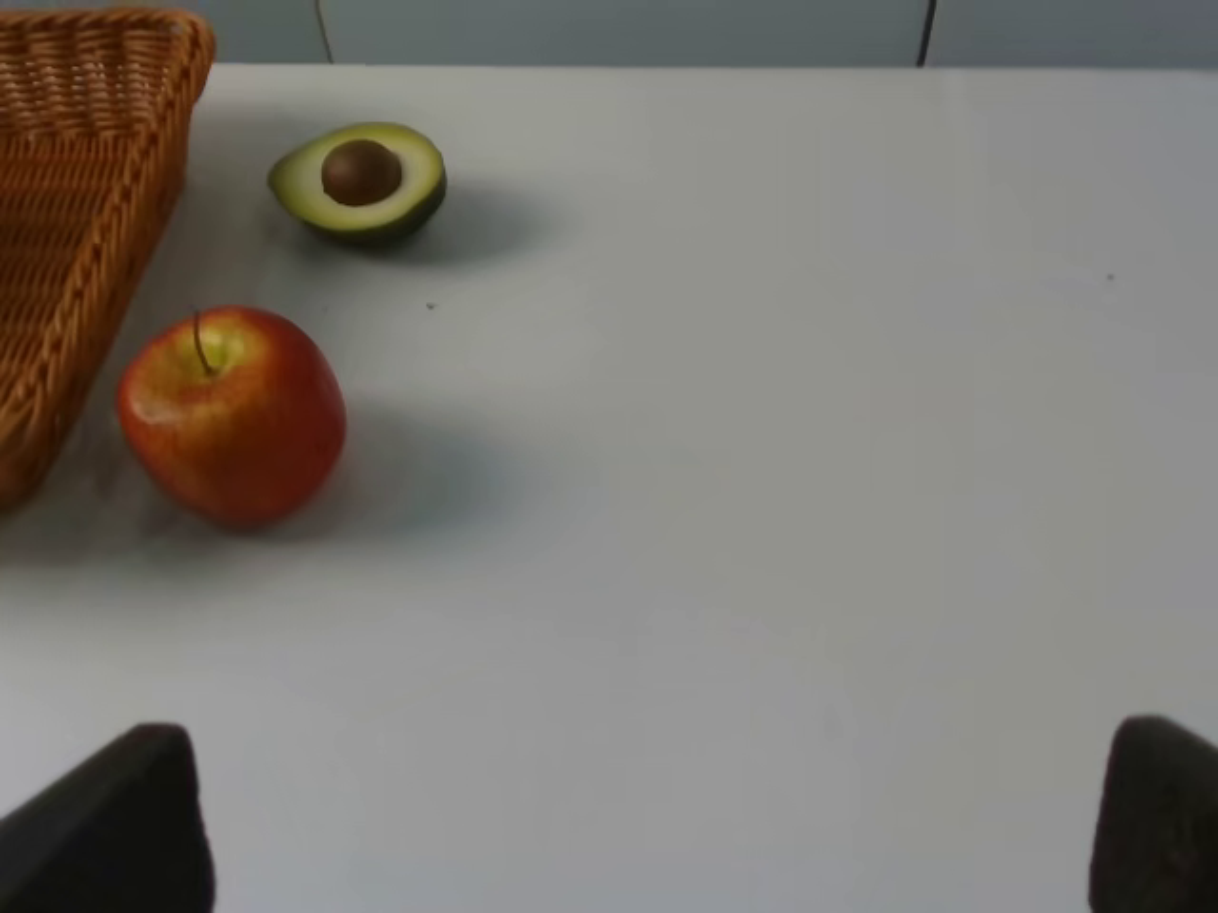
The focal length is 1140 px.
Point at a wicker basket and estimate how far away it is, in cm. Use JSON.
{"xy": [77, 212], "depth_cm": 56.6}
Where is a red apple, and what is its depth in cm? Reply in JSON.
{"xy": [235, 417], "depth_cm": 41.3}
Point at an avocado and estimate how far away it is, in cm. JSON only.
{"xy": [358, 181], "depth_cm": 53.4}
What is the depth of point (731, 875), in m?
0.373
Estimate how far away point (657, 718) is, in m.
0.407
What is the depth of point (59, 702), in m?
0.419
